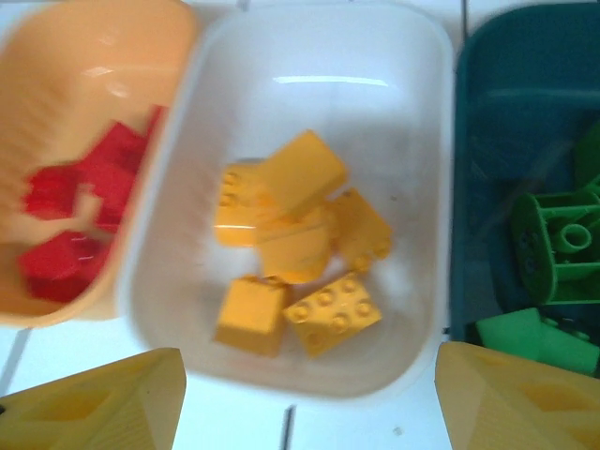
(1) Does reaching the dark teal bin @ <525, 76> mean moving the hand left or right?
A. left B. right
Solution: B
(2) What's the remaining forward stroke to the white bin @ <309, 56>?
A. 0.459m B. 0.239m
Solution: B
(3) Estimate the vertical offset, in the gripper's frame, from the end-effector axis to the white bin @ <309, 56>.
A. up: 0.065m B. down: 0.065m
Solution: A
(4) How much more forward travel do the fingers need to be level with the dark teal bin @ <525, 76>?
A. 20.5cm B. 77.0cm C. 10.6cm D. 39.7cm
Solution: A
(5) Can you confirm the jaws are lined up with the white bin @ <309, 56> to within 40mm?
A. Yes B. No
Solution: B
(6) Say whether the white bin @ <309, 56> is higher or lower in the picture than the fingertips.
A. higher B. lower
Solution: A
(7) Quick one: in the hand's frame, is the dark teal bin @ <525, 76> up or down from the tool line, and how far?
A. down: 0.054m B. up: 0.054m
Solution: B
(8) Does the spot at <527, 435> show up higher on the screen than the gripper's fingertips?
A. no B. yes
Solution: A
